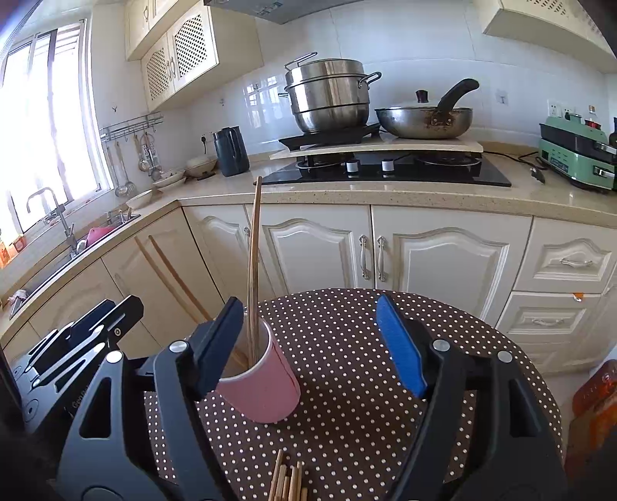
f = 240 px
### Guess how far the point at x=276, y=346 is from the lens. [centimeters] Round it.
19 centimeters

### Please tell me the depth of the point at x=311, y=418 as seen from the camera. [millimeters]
203 millimeters

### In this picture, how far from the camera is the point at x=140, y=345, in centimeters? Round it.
75 centimeters

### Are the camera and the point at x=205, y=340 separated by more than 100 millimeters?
no

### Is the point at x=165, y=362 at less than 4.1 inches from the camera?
yes

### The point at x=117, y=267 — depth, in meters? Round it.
0.68 meters

